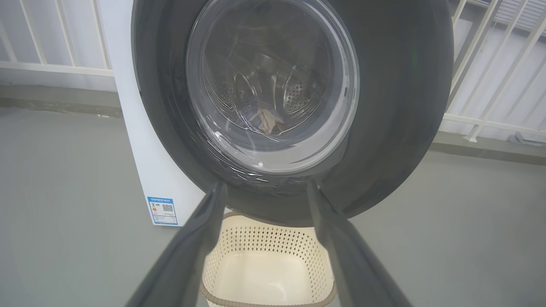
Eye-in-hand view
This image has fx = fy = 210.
How far do you reckon pixel column 492, row 74 is from pixel column 450, row 228?
[A] 1278 mm
[B] 142 mm
[C] 614 mm
[D] 295 mm
-> A
What's the depth of pixel column 228, row 52 in this frame?
[A] 197 mm
[B] 399 mm
-> B
the camera and pixel column 450, row 228 more than 520 mm apart?
[A] Yes
[B] No
-> A
Which is farther from the spot the photo was taken from, pixel column 64, row 131 or pixel column 72, row 96?
[A] pixel column 64, row 131
[B] pixel column 72, row 96
-> B
Which would the camera see as farther away: pixel column 492, row 74 or pixel column 121, row 255?
[A] pixel column 121, row 255
[B] pixel column 492, row 74
-> B
What's the distance from my viewpoint to pixel column 146, row 220?
[A] 206 mm
[B] 657 mm
[C] 115 mm
[D] 368 mm
-> B
